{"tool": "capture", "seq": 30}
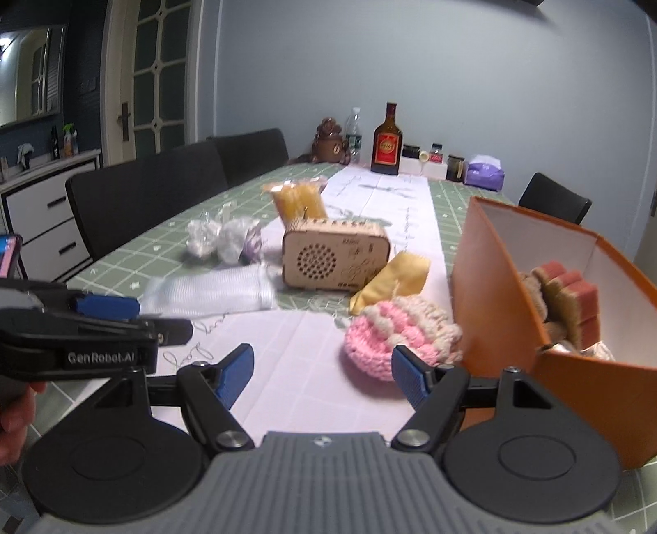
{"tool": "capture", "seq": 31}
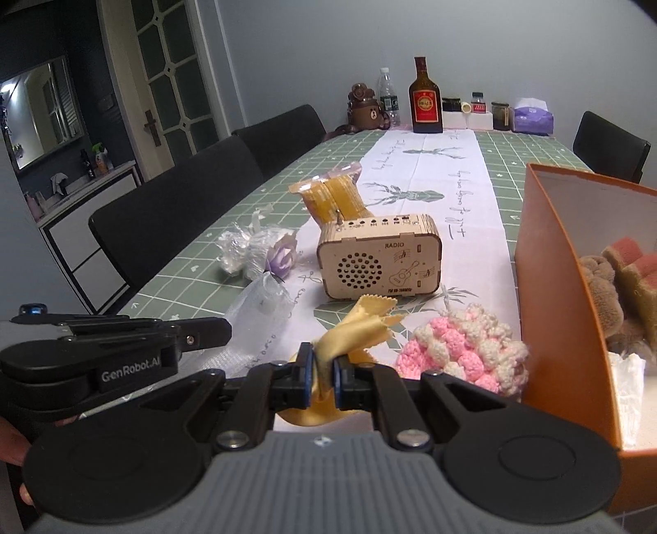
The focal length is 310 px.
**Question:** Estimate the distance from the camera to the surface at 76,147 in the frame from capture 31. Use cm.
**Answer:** It's about 151.8 centimetres away.

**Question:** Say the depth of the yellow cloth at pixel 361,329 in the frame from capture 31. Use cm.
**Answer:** 12.7 centimetres.

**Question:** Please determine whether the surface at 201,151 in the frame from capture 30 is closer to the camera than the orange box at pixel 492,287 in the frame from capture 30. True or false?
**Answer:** False.

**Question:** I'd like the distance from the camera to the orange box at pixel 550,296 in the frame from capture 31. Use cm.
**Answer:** Looks like 16.6 centimetres.

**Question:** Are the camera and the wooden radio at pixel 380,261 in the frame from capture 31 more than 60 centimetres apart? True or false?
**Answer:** False.

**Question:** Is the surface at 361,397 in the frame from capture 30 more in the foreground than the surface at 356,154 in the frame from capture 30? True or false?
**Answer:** True.

